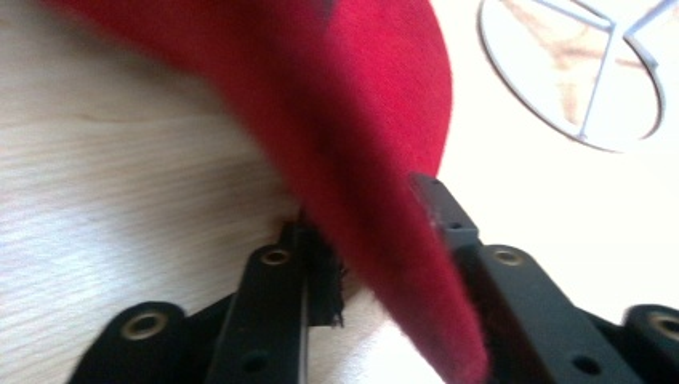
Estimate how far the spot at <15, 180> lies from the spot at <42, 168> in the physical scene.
8 millimetres
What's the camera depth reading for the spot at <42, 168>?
115 millimetres
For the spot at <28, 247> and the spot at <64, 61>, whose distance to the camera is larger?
The spot at <64, 61>
